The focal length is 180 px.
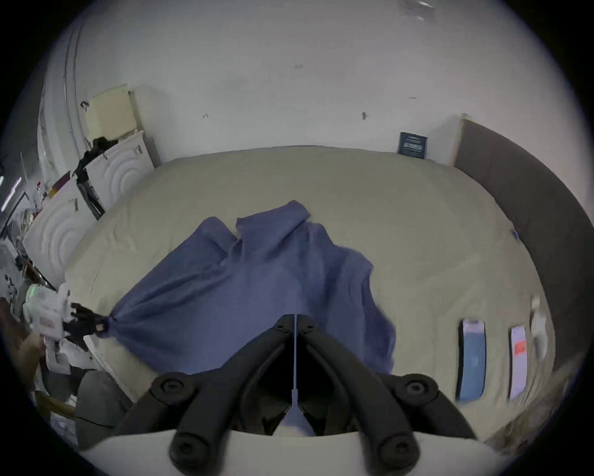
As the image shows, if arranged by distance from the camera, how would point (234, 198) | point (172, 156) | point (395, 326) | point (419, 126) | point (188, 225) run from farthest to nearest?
1. point (172, 156)
2. point (419, 126)
3. point (234, 198)
4. point (188, 225)
5. point (395, 326)

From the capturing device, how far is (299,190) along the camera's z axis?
50.7cm

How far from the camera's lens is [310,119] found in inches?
32.57

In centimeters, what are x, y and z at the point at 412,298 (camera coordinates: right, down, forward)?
(19.7, 10.3, 24.7)

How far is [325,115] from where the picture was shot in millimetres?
796

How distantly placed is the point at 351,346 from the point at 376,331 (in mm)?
46

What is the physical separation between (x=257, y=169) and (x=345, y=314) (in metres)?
0.625

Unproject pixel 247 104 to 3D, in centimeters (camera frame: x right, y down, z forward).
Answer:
(-29.0, -77.7, 80.5)

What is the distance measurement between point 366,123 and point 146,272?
1.121 metres

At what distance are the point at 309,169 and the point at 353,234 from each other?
36.2 centimetres

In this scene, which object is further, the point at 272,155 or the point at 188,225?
the point at 272,155

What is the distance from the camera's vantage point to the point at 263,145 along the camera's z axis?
98.0 cm

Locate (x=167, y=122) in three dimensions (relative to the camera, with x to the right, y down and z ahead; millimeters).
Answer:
(-977, -876, 894)

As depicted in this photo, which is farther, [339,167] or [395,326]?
[339,167]

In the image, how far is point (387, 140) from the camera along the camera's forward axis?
81.1 cm

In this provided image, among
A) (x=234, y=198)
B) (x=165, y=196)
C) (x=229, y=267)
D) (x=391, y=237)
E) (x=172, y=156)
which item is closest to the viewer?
(x=229, y=267)

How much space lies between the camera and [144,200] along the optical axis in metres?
0.595

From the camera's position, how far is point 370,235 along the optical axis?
35.7cm

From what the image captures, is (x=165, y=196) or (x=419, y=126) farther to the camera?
(x=419, y=126)

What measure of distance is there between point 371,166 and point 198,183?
71.2cm

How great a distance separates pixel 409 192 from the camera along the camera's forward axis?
0.476 meters

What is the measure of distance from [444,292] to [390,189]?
14.27 inches

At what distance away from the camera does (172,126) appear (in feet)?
3.034
